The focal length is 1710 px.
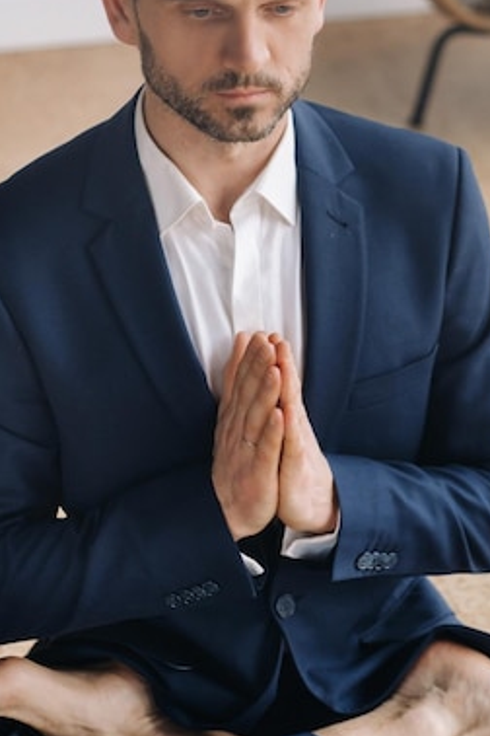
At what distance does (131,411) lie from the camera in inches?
59.1

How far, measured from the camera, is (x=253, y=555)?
5.16ft

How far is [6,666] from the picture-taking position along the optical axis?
1537mm

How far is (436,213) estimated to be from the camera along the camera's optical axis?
5.05 feet

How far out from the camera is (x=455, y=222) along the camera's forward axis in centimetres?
155

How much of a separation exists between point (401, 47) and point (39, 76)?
2.74 feet

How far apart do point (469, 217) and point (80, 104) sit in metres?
2.21

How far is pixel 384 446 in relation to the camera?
1.58 m

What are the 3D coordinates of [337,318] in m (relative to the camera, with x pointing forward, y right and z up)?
(1.50, 0.08, 0.04)

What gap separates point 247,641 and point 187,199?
1.33ft

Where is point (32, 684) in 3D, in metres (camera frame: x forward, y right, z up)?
(1.54, -0.19, -0.28)

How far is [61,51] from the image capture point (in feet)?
13.0

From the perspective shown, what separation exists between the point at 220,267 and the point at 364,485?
0.23 metres

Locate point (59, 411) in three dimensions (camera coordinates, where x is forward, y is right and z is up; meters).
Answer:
(1.51, -0.16, -0.04)

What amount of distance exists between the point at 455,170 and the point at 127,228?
310 mm

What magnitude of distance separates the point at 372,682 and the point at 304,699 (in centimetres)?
7

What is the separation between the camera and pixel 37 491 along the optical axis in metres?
1.57

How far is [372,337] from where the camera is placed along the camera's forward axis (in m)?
1.53
